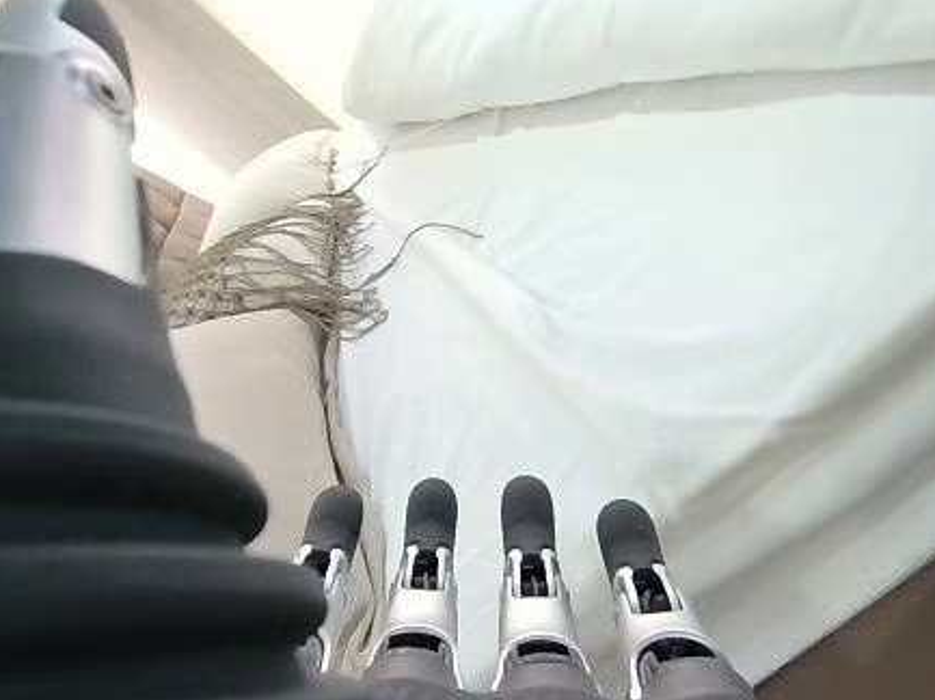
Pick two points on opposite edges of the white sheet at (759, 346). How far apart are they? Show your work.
Real size ≈ 45.3 cm
Edge pixels: (743, 79), (778, 663)
Size in the image = sqrt((778 - 743)^2 + (663 - 79)^2) = 585 px
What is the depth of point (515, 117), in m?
0.891
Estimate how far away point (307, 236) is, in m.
1.144
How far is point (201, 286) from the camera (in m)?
1.096
